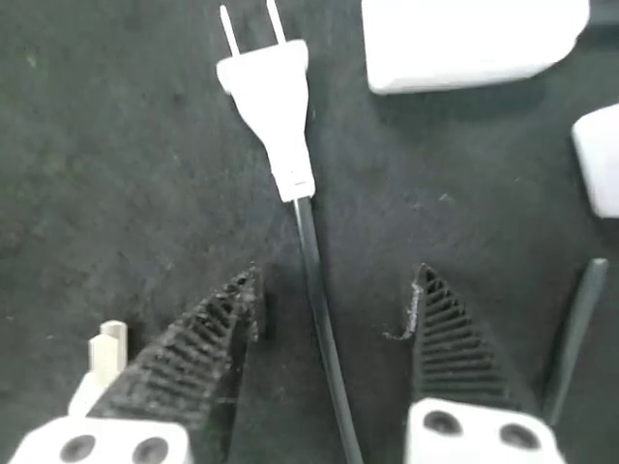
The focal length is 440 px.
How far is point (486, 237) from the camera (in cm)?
12.7
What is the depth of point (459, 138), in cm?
12.6
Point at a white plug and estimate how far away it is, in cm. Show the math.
Location: (265, 79)
Edges: (235, 103), (308, 99)
Span in pixels = √((308 − 235)² + (103 − 99)²) = 73 px
Physical span ≈ 2.0 cm
Distance from the camera = focal length × physical span ÷ span in pixels = 440 × 2.0 ÷ 73 = 12.1 cm
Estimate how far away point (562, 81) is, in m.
0.126
